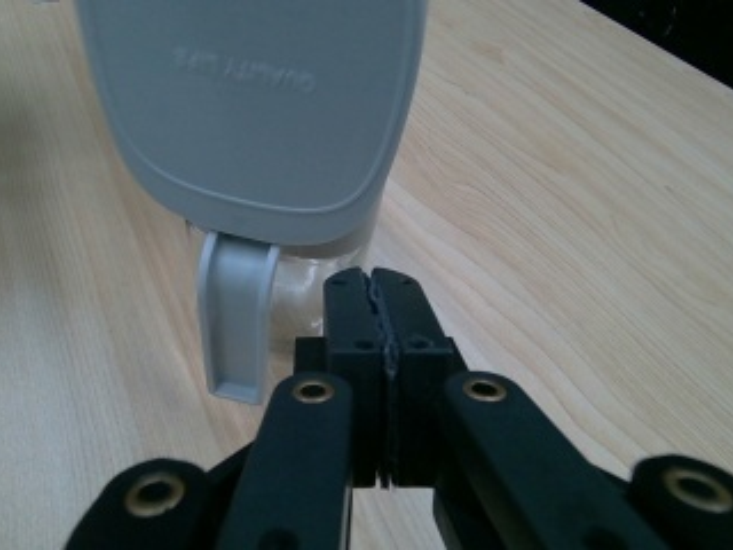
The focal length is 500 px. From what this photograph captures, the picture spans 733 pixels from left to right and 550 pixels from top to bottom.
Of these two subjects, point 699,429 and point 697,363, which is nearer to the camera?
point 699,429

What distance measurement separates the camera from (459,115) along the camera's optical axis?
38.1 centimetres

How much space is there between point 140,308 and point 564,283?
0.226 metres

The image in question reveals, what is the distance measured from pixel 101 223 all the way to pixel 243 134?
0.181 meters

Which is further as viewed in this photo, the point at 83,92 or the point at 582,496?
the point at 83,92

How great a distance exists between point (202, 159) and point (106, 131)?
0.756 feet

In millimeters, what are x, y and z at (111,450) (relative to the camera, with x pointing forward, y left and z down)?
(189, 101, 70)

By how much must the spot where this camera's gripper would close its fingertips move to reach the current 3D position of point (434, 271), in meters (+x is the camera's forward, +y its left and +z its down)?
(0.164, -0.037, -0.008)

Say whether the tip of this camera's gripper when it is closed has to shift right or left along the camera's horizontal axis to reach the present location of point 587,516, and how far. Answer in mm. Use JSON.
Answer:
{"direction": "right", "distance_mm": 22}

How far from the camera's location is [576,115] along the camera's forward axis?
0.406 m

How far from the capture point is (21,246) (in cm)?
24.2

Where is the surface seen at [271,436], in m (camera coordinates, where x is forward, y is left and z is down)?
(0.061, 0.012, 0.020)

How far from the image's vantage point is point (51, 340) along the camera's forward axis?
21.3cm

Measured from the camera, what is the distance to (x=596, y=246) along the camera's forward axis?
0.311 m

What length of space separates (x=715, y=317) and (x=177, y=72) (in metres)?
0.302

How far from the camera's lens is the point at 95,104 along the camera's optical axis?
0.324 metres

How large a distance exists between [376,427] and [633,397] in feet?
0.687

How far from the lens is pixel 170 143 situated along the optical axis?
12.4 centimetres

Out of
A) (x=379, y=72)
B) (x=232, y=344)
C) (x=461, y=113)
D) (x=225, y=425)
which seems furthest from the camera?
(x=461, y=113)

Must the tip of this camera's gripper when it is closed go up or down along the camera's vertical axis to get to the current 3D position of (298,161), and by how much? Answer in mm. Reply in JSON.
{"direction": "up", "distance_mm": 35}

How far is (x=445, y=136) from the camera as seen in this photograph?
36.1cm

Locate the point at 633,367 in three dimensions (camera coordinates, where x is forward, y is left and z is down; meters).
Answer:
(0.257, -0.131, 0.046)

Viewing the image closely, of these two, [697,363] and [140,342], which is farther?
[697,363]

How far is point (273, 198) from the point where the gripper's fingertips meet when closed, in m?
0.041

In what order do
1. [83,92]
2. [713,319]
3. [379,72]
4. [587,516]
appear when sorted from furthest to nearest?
[83,92], [713,319], [379,72], [587,516]

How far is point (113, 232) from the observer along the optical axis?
10.15 inches

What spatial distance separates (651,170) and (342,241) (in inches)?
11.83
